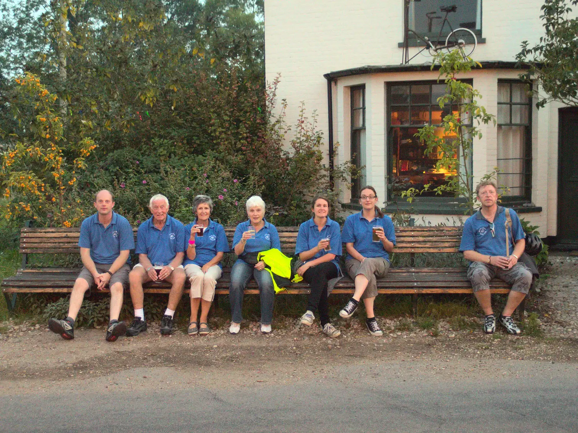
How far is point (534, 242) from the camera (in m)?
6.09
